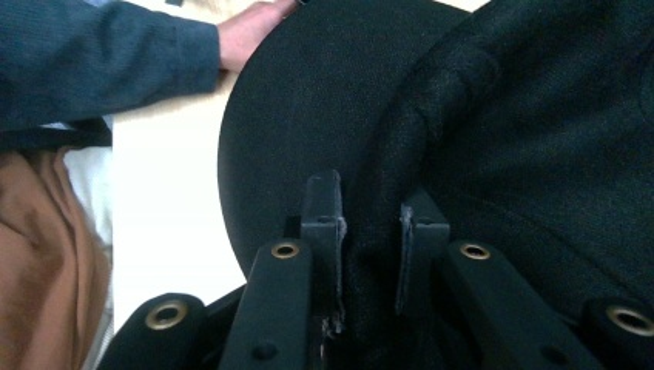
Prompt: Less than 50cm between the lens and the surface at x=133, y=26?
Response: yes

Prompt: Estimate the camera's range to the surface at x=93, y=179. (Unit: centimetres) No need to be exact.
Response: 40cm or so.

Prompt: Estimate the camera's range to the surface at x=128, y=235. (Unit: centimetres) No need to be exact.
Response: 37cm, roughly.

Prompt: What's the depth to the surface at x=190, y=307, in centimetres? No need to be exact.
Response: It's roughly 6cm from the lens.

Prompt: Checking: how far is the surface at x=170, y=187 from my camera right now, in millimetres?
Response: The depth is 386mm.

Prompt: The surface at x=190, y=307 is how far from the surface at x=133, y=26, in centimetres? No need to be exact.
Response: I'd say 38cm.

